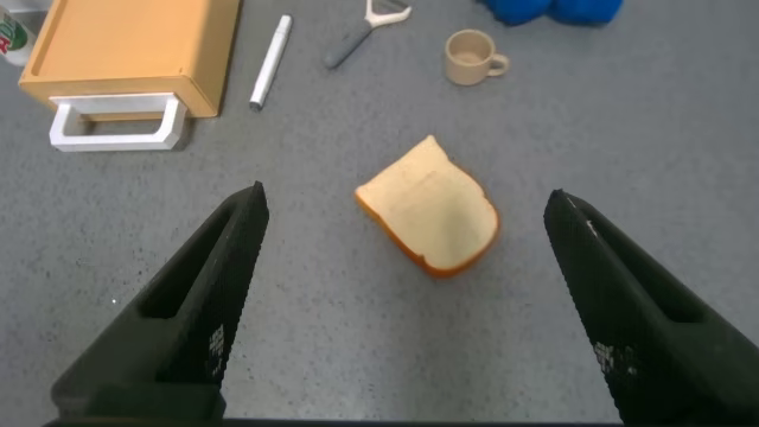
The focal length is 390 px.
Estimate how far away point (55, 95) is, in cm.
43.3
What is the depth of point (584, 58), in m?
0.47
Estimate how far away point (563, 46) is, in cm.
47.7
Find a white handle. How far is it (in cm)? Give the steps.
Location: (135, 102)
Opposite edges: (52, 123), (182, 121)
Apparent size = √((182 - 52)² + (123 - 121)²) = 130 px
Real size ≈ 15.1 cm
Depth = focal length · real size / apparent size = 390 · 15.1 / 130 = 45.3 cm
